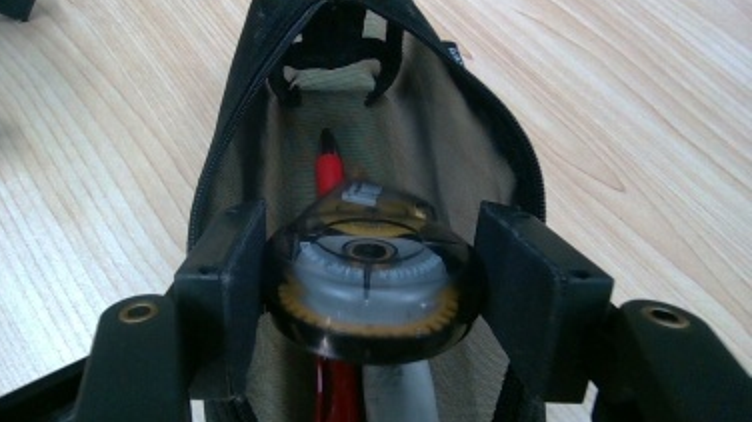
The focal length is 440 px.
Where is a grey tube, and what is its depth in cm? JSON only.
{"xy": [399, 413], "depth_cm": 14.0}
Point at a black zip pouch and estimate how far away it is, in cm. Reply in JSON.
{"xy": [227, 147], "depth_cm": 11.8}
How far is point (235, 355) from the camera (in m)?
0.076
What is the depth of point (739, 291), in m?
0.182
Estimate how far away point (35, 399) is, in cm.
6.3
